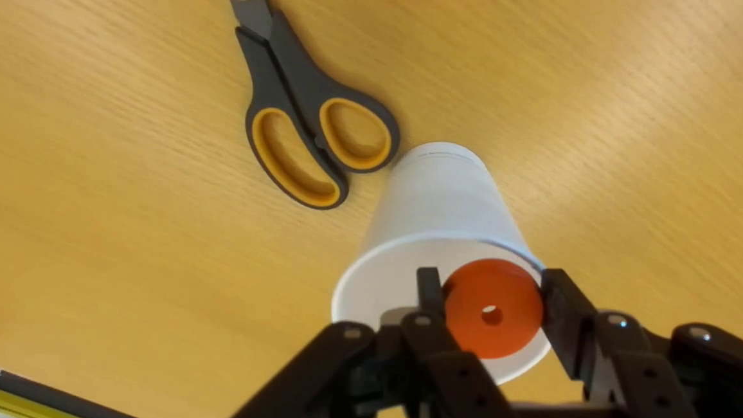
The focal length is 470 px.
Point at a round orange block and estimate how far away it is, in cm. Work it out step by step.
Position in the image: (508, 307)
Opposite edges: (492, 258), (496, 358)
Size in the image = √((496 − 492)² + (358 − 258)²) = 100 px
Physical size ≈ 3.5 cm
Depth = focal length × physical size ÷ size in the image = 470 × 3.5 ÷ 100 = 16.4 cm
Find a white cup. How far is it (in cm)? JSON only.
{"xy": [443, 200], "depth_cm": 18.0}
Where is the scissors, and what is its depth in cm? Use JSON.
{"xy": [308, 87], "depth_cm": 23.1}
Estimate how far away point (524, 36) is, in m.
0.221
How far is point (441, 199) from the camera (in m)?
0.182
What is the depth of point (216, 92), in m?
0.241
